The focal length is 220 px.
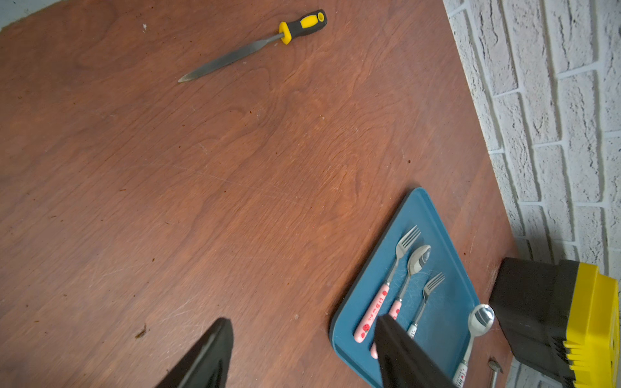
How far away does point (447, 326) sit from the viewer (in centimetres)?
45.0

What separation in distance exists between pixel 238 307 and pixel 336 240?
135mm

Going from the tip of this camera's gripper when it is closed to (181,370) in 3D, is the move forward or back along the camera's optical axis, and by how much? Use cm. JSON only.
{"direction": "back", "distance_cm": 3.1}

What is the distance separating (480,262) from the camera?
0.538m

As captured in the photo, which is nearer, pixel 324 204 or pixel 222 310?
pixel 222 310

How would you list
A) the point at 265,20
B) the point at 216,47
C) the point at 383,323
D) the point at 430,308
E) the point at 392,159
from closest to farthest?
the point at 383,323, the point at 216,47, the point at 265,20, the point at 392,159, the point at 430,308

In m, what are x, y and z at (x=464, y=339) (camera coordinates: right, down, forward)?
(0.365, 0.303, 0.498)

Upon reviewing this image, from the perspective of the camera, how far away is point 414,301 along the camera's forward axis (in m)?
0.383

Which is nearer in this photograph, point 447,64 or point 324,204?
point 324,204

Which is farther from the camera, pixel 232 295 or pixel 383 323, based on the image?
pixel 232 295

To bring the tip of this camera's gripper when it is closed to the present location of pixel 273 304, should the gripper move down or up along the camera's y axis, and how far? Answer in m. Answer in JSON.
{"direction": "down", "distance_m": 0.059}

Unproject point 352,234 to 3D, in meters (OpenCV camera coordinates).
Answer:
(0.063, 0.047, 0.298)

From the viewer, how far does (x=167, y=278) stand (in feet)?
0.605

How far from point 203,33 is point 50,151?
14.1cm

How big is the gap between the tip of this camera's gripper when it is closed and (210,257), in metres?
0.139

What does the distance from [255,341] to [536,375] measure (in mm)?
936

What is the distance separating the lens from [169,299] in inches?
7.32

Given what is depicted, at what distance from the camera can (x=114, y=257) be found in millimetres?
166

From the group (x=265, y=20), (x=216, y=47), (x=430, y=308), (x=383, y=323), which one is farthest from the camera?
(x=430, y=308)

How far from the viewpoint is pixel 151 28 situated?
0.566 feet

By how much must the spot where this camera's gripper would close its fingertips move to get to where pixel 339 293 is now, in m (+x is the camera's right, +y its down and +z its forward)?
(0.044, 0.068, 0.194)

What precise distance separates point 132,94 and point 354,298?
315 mm

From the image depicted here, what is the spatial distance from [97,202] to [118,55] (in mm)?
104

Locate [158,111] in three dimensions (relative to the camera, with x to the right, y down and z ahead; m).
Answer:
(-0.120, -0.066, 0.177)

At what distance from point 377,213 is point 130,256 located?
28.9cm

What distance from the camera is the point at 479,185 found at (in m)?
0.516

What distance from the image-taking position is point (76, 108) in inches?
5.99
